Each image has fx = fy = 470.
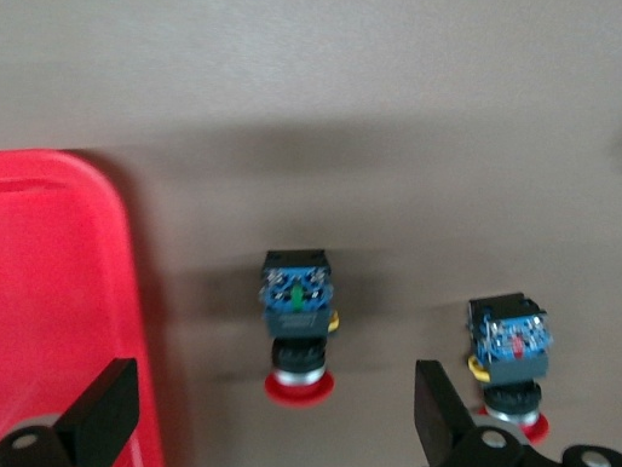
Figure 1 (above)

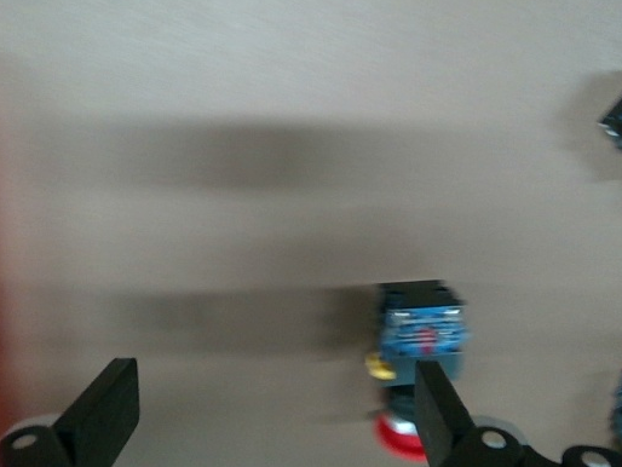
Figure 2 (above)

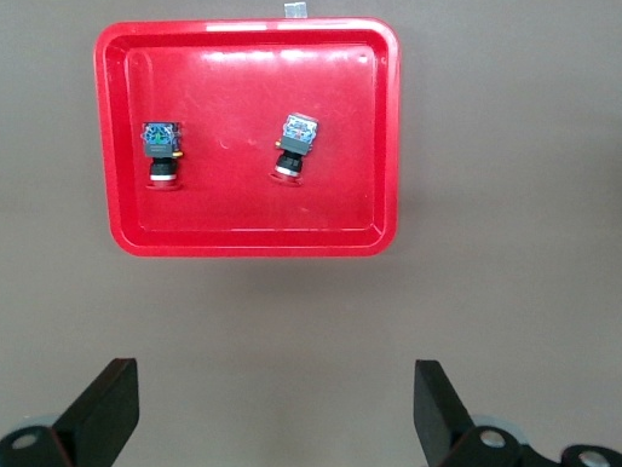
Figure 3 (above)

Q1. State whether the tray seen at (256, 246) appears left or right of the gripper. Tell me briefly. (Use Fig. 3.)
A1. Left, as far as I can tell.

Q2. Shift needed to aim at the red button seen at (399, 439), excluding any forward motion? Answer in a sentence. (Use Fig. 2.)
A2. Shift it 0.054 m to the right and 0.059 m down.

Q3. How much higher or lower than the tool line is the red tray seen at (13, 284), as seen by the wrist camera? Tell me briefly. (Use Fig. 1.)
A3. Should be 0.004 m up.

